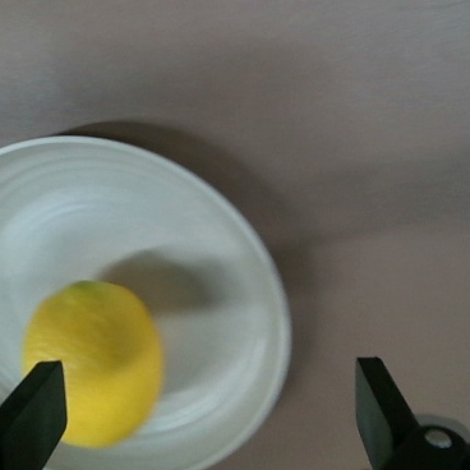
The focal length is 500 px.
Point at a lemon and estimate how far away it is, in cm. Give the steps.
Position in the image: (95, 327)
Edge pixels: (56, 292), (137, 428)
Size in pixels = √((137 − 56)² + (428 − 292)²) = 158 px
Physical size ≈ 7.6 cm
Distance from the camera = focal length × physical size ÷ size in pixels = 500 × 7.6 ÷ 158 = 24.1 cm
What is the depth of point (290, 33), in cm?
22.7
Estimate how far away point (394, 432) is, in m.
0.11
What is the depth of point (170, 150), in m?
0.25
